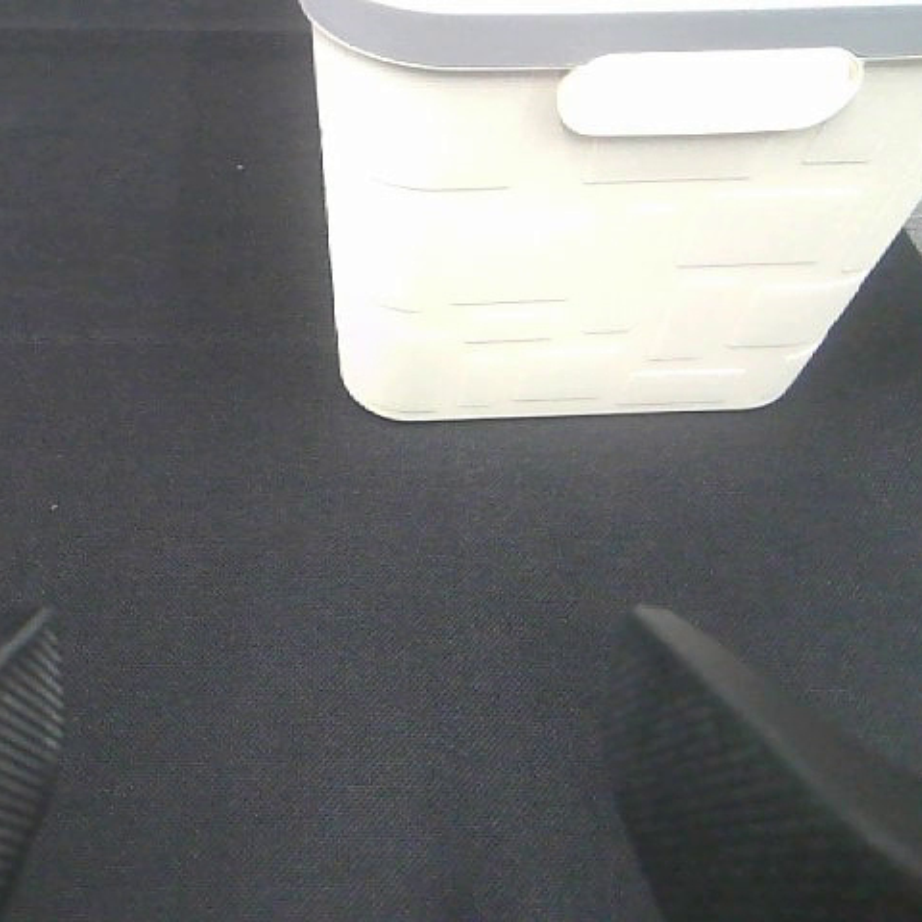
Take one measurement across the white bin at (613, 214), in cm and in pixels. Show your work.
Real size ~ 19.7 cm
Edge pixels: (327, 210), (913, 210)
Apparent size = 913 - 327 = 586 px
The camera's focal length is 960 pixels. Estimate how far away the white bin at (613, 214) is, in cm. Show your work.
Distance from the camera = focal length * real size / apparent size = 960 * 19.7 / 586 = 32.3 cm
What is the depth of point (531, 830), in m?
0.319
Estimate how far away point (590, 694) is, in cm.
34.8
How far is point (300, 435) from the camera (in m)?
0.422
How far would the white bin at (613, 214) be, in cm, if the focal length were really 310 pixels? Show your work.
Distance from the camera = focal length * real size / apparent size = 310 * 19.7 / 586 = 10.4 cm
